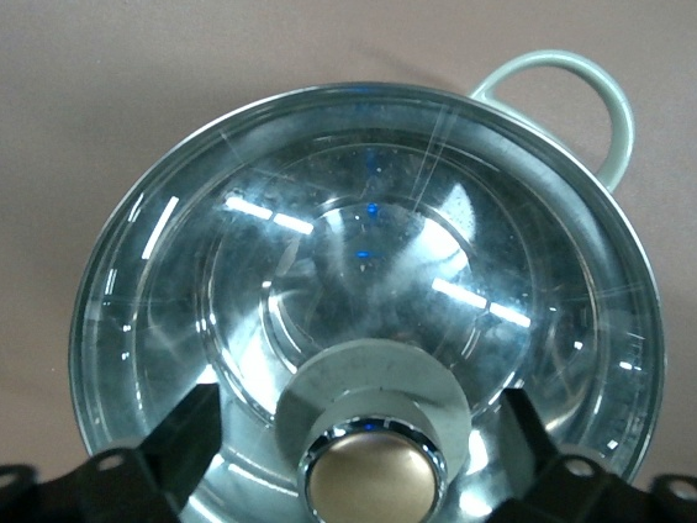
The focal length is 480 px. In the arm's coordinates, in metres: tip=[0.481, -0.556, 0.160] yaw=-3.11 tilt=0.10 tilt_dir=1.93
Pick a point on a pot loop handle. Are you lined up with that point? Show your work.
Pot loop handle: at (586, 69)
Going straight down, the gripper lands at: (361, 413)
Offset right in the picture ~ 0.091 m
Offset up in the picture ~ 0.118 m
Picture right, in the arm's axes = (cos(yaw), sin(yaw)) = (cos(-3.11), sin(-3.11)) = (-1.000, -0.032)
Picture up, in the arm's axes = (-sin(yaw), cos(yaw)) = (0.032, -1.000)
Move = offset right * picture right + offset up * picture up = 0.091 * (-1.000, -0.032) + 0.118 * (0.032, -1.000) = (-0.087, -0.121) m
Target = tip + move = (0.481, -0.556) + (-0.087, -0.121) = (0.394, -0.677) m
Distance to move = sqrt((-0.087)**2 + (-0.121)**2) = 0.149 m
Lined up (within 0.02 m)? 0.149 >= 0.02, so no
